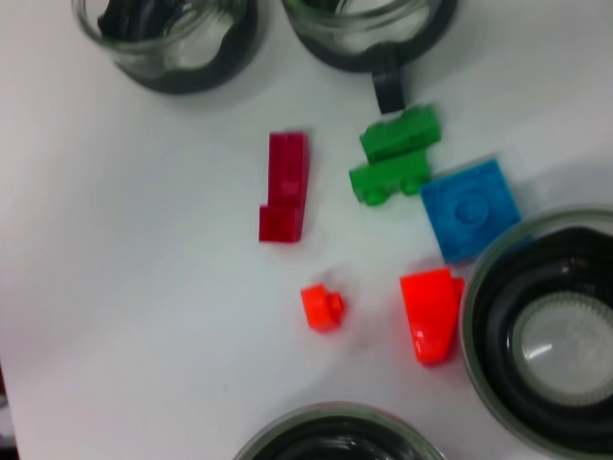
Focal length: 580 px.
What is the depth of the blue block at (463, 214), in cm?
22.5
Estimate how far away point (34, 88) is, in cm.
32.3
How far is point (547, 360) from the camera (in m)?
0.218
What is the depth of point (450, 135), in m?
0.254
